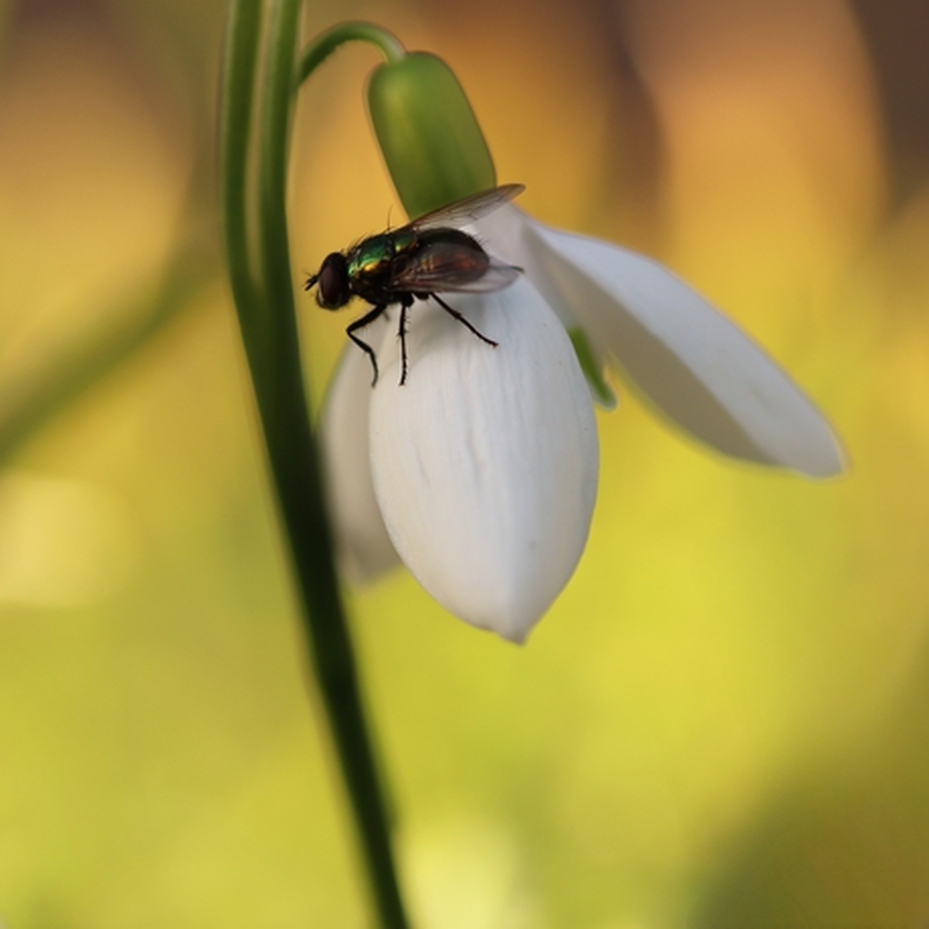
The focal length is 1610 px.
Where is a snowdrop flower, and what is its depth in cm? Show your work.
Location: (530, 394)
Endpoints: (437, 59), (530, 629)
Size in pixels = √((530 − 437)² + (629 − 59)²) = 578 px
Real size ≈ 2.3 cm
Depth = focal length × real size ÷ size in pixels = 1610 × 2.3 ÷ 578 = 6.4 cm
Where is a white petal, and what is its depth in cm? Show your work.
Location: (485, 457)
Endpoints: (481, 295), (501, 635)
Size in pixels = √((501 − 481)² + (635 − 295)²) = 341 px
Real size ≈ 1.3 cm
Depth = focal length × real size ÷ size in pixels = 1610 × 1.3 ÷ 341 = 6.1 cm
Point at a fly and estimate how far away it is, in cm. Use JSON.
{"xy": [417, 267], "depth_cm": 6.6}
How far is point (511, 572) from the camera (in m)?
0.058
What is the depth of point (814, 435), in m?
0.069
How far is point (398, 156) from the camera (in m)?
0.069
